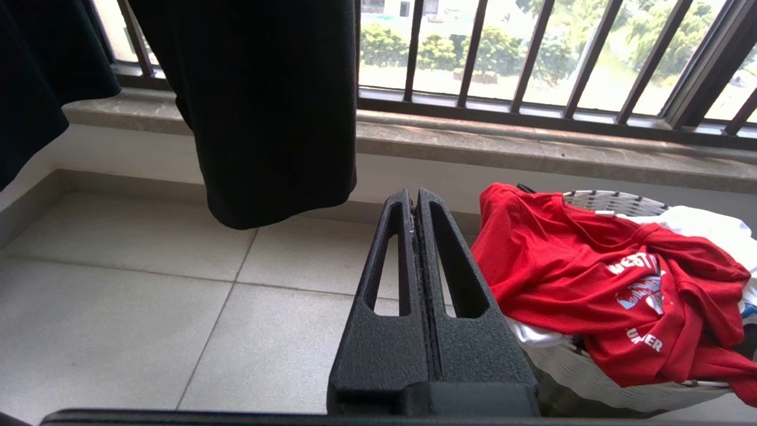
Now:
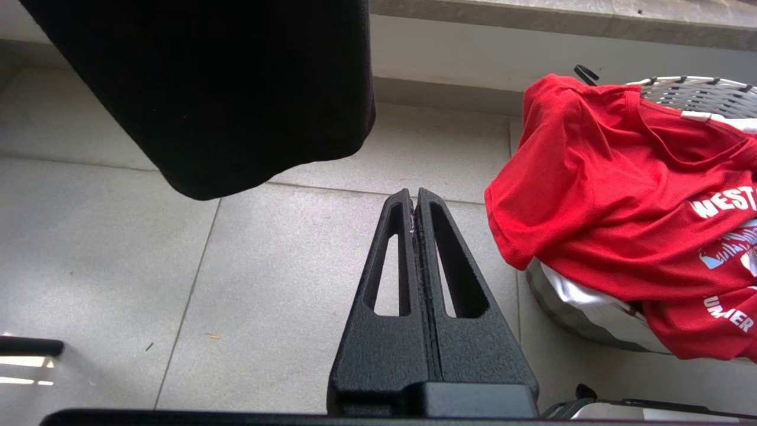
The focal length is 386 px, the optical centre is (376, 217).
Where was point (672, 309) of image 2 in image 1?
[605, 341]
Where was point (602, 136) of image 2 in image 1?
[538, 223]
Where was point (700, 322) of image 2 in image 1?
[625, 347]
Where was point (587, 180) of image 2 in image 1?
[529, 249]
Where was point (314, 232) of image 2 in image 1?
[310, 329]
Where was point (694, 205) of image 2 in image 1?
[609, 266]
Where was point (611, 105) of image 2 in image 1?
[544, 206]
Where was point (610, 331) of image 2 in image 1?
[574, 389]
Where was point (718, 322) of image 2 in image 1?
[638, 345]
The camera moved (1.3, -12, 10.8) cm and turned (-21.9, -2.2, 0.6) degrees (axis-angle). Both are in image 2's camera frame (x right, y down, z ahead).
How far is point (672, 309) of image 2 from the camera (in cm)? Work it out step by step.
Match in image 1: (605, 341)
Lens distortion: small
Corrected for the turn = (605, 341) rotated by (21.9, 2.2, -0.6) degrees = (615, 188)
Disparity in y = 188 - 309 = -121 px
Pixels from centre = 188 - 217 = -29 px
Depth = (focal length * move down - pixels from centre * move ahead) / disparity = (386 * (-12) - (-29) * 10.8) / (-121) = (-4632 - (-313.2)) / (-121) = -4318.8 / (-121) = 35.7 cm
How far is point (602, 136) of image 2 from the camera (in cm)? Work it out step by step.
Match in image 1: (538, 223)
Lens distortion: small
Corrected for the turn = (538, 223) rotated by (21.9, 2.2, -0.6) degrees = (568, 65)
Disparity in y = 65 - 136 = -71 px
Pixels from centre = 65 - 217 = -152 px
Depth = (focal length * move down - pixels from centre * move ahead) / disparity = (386 * (-12) - (-152) * 10.8) / (-71) = (-4632 - (-1641.6)) / (-71) = -2990.4 / (-71) = 42.1 cm
